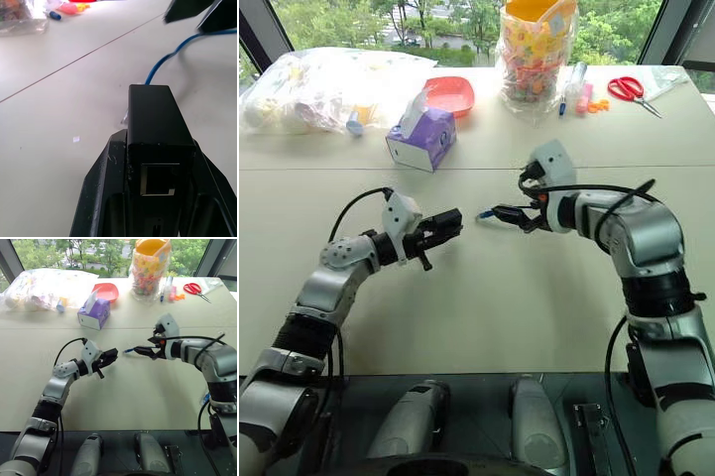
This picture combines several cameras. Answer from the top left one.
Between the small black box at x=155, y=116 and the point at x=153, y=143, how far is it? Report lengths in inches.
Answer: 0.6 inches.
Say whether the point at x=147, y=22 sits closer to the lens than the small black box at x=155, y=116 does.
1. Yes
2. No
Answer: 2
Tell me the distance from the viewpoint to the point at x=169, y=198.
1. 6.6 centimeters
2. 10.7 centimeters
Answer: 1
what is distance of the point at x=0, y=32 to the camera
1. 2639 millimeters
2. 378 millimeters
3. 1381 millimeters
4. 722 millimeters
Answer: 2
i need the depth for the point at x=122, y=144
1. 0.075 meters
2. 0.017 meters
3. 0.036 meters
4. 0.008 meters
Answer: 1
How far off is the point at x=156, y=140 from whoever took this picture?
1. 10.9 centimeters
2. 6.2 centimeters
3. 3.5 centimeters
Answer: 2
